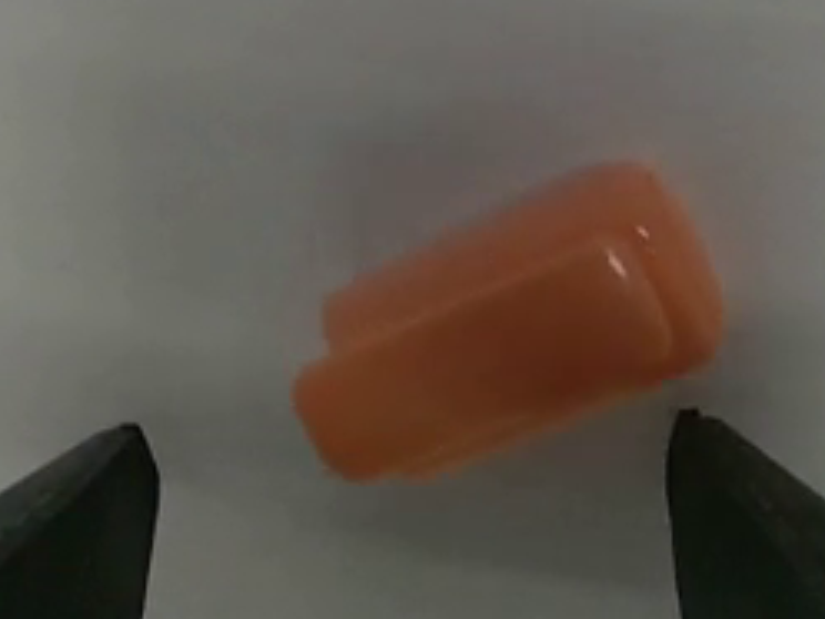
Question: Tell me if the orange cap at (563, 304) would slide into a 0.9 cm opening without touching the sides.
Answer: Nope

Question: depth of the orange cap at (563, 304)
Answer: Approximately 0.132 m.

